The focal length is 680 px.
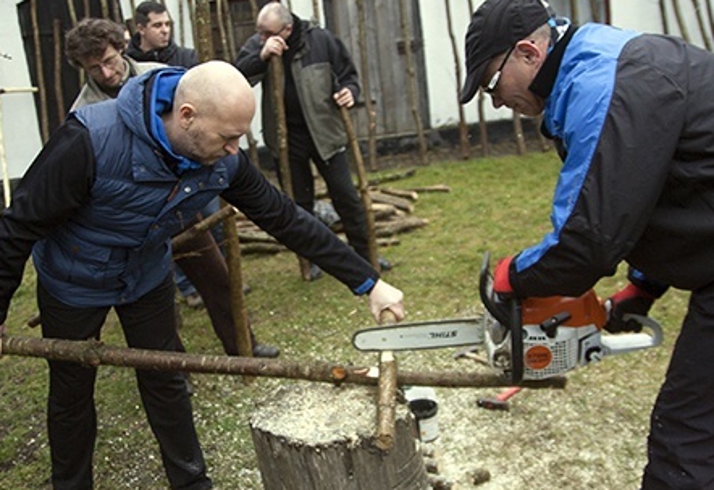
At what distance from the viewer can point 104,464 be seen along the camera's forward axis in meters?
3.82

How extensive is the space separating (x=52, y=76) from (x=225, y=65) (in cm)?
864

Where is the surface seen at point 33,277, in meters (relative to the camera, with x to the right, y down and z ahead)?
(-3.54, 0.35, 7.45)

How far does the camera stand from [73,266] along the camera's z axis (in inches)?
108

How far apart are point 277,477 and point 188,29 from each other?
881 centimetres

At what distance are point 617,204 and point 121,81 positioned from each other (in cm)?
313

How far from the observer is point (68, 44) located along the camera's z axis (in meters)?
3.97

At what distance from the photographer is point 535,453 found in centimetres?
359

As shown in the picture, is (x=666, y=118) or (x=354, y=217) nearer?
(x=666, y=118)

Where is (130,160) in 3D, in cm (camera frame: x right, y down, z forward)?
(-84, -31, 253)

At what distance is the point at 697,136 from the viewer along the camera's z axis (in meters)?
2.14

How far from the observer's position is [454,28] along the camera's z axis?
34.7ft

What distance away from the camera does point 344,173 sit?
5.86 m

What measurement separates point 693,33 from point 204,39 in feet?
31.3

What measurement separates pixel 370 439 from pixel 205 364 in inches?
29.6

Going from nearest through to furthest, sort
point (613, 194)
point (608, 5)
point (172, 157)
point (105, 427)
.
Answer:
1. point (613, 194)
2. point (172, 157)
3. point (105, 427)
4. point (608, 5)

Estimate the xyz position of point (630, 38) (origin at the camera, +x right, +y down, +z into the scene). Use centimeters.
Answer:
(89, -67, 225)

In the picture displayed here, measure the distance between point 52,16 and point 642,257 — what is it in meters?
9.72

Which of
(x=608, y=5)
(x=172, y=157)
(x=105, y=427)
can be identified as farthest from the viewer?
(x=608, y=5)

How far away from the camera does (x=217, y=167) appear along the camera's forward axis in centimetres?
273

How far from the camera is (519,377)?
99.6 inches

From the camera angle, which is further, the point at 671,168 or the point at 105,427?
the point at 105,427

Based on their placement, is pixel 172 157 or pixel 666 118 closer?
pixel 666 118
